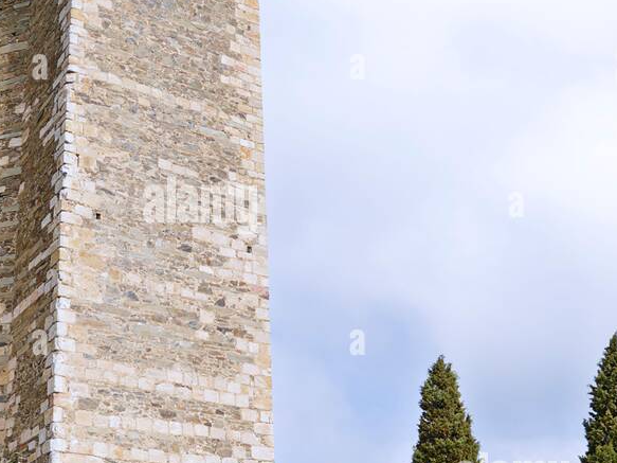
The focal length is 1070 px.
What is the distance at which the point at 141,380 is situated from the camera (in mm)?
13418

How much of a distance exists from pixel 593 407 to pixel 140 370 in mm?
13743

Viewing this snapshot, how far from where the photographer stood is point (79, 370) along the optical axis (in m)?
12.9

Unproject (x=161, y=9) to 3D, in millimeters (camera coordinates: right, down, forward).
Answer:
(-2187, -3300, 15859)

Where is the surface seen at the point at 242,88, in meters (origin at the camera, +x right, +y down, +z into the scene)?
(-1.00, -2.17, 16.30)

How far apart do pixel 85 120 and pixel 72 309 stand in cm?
271

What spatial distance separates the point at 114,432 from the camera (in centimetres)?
1294

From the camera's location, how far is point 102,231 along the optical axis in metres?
13.8

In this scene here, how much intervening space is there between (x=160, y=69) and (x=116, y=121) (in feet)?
4.20

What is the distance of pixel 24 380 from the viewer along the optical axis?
43.9 feet

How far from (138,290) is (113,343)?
0.87 meters

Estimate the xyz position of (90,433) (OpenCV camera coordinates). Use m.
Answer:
(-2.63, 2.44, 12.73)

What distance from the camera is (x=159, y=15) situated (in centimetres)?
1579

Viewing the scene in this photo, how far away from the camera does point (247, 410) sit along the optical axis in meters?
14.3

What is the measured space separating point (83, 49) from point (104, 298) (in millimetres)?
3576

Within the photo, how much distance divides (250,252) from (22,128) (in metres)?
3.77

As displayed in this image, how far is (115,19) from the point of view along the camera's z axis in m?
15.2

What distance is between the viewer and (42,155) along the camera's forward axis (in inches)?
572
